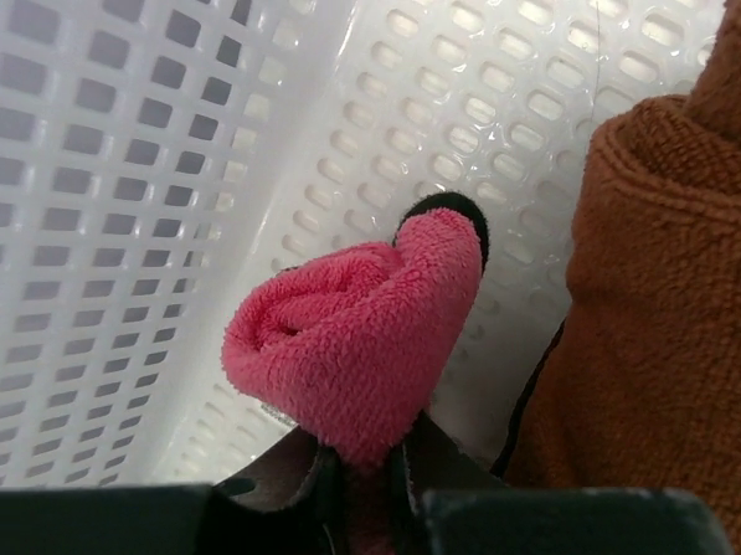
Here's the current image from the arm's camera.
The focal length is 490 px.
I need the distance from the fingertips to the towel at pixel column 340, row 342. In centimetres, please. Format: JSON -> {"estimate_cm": 6.0}
